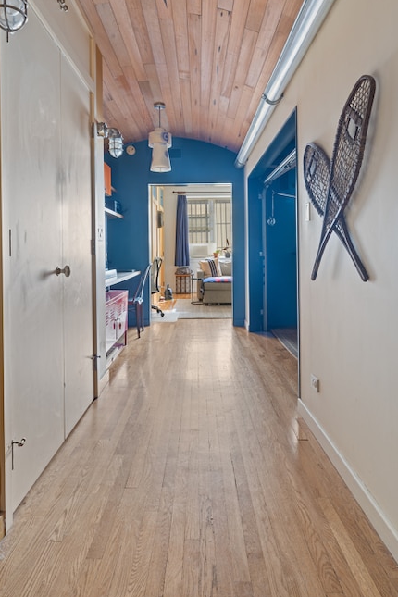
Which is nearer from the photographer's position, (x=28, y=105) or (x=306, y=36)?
(x=28, y=105)

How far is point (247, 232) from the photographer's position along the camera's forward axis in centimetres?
547

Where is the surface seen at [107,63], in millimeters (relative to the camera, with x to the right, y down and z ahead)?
(-833, -2152, 3426)

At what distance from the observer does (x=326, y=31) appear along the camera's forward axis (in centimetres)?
190

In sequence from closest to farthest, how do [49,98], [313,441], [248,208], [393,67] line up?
[393,67]
[49,98]
[313,441]
[248,208]

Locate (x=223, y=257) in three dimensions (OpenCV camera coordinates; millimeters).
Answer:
(574, -1002, 9355)

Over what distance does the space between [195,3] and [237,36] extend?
0.39 meters

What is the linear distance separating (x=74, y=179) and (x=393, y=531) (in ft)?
7.65

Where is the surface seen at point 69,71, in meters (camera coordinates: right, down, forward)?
(-0.78, -1.37, 2.27)

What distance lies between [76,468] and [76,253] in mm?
1225

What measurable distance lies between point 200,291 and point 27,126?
663cm

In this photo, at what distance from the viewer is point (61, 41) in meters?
2.09

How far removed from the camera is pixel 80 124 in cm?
254

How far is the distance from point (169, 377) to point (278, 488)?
1752mm

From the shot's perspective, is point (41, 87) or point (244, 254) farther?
point (244, 254)

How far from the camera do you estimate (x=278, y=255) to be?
5.23 metres

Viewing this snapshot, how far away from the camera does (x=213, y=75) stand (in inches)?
139

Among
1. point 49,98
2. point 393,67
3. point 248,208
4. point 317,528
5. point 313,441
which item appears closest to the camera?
point 393,67

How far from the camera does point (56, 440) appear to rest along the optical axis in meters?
2.21

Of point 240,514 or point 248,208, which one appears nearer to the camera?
point 240,514

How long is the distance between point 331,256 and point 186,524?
1353mm

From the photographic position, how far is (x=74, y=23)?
7.77 ft

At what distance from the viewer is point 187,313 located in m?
6.93
